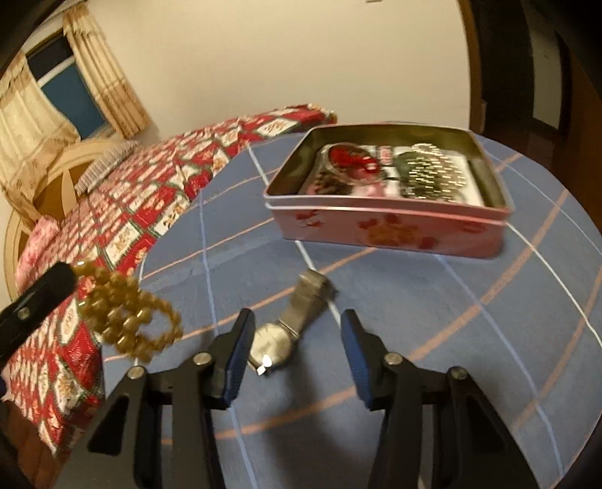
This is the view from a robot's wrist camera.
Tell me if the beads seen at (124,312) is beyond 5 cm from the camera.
Yep
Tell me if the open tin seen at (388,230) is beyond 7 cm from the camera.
Yep
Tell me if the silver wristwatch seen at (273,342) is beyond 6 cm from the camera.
Yep
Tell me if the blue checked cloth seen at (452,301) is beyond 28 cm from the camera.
Nope
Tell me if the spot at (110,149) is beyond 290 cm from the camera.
Nope
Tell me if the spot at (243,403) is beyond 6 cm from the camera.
Yep
